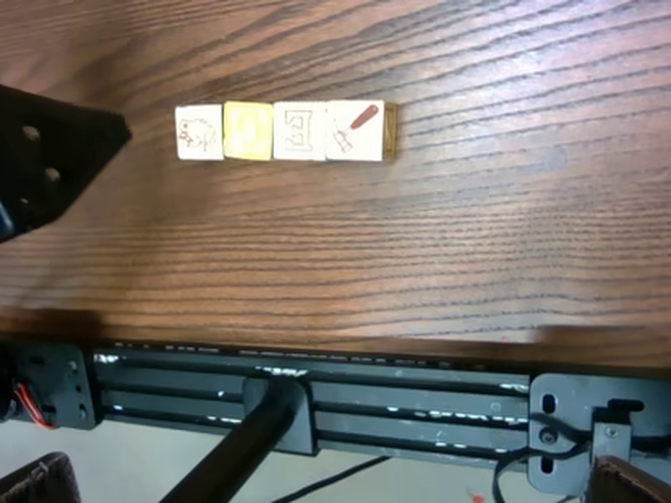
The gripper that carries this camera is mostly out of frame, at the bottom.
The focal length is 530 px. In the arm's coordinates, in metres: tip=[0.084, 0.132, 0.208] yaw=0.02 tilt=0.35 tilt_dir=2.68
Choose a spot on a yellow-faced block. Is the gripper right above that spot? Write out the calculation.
Yellow-faced block: at (247, 116)
Where the gripper would land: (452, 253)
Error right in the image ~ -0.113 m
Error up in the image ~ 0.073 m
Image right, in the arm's axes = (cos(yaw), sin(yaw)) = (cos(0.02), sin(0.02)) = (1.000, 0.020)
Image up, in the arm's axes = (-sin(yaw), cos(yaw)) = (-0.020, 1.000)
Move = error right * image right + error up * image up = -0.113 * (1.000, 0.020) + 0.073 * (-0.020, 1.000) = (-0.114, 0.071) m
Target = tip + move = (0.084, 0.132) + (-0.114, 0.071) = (-0.030, 0.203) m
Distance to move = sqrt((-0.114)**2 + 0.071**2) = 0.134 m
Lined up (within 0.02 m)? 0.134 >= 0.02, so no
